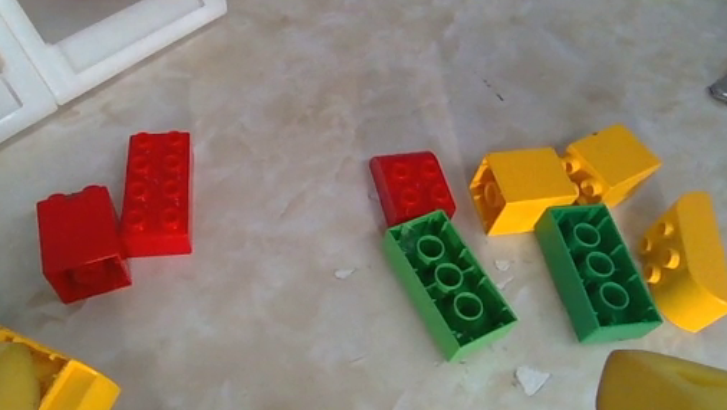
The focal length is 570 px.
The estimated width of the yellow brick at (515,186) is 4.8 cm.
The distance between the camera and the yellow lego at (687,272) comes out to 25.7 cm.
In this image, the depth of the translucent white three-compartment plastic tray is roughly 28.7 cm.
